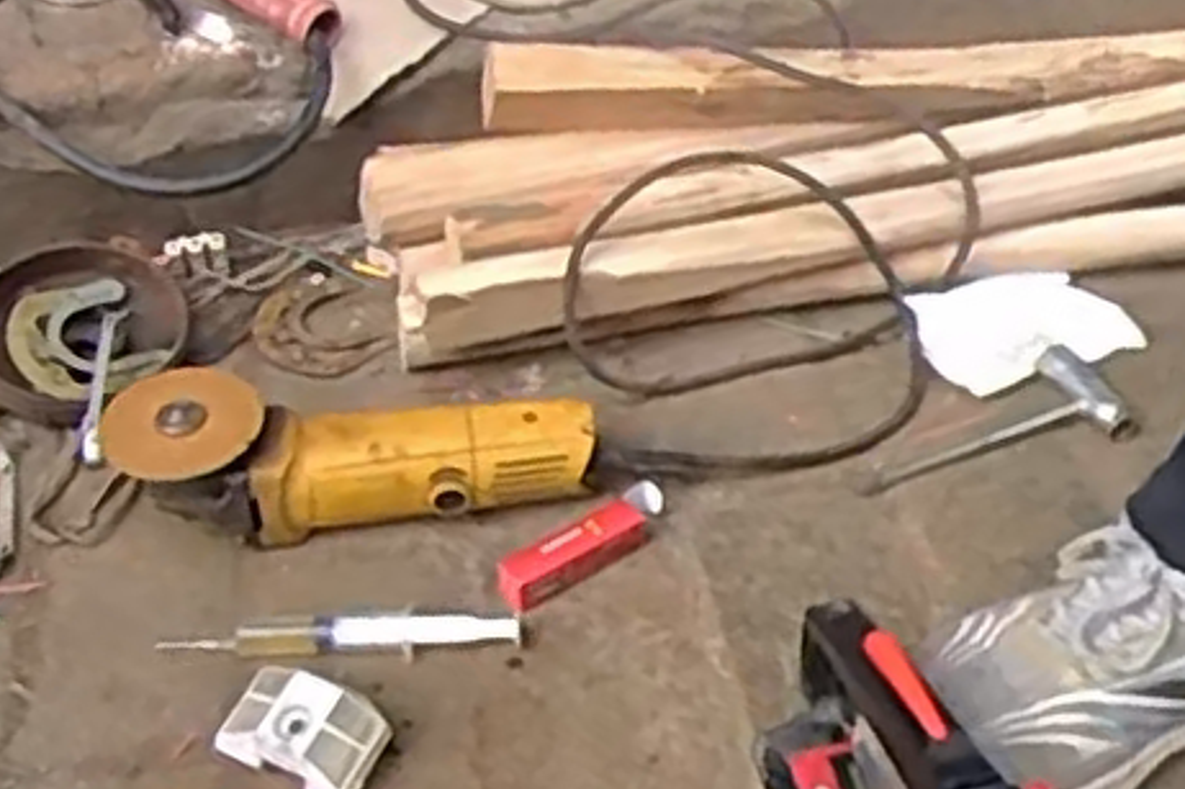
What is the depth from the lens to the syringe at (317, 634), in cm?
79.9
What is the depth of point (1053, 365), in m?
0.859
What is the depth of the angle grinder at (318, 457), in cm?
86.3
